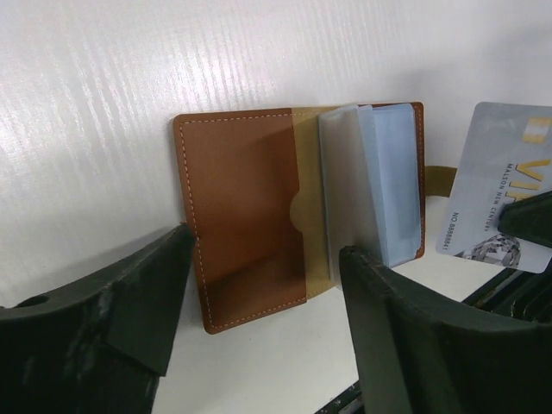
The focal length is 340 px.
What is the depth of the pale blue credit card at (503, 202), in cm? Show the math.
Physical size ≈ 8.2 cm
Edges: (491, 263), (524, 105)
Apparent size = √((524 − 491)² + (263 − 105)²) = 161 px
Distance = focal length × physical size ÷ apparent size = 340 × 8.2 ÷ 161 = 17.3 cm
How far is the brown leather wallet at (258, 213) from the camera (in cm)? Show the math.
Physical size ≈ 10.6 cm
Edges: (252, 110), (265, 315)
Apparent size = √((265 − 252)² + (315 − 110)²) = 205 px
Distance = focal length × physical size ÷ apparent size = 340 × 10.6 ÷ 205 = 17.6 cm
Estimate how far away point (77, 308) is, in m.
0.075
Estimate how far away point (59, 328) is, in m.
0.064
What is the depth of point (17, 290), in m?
0.129
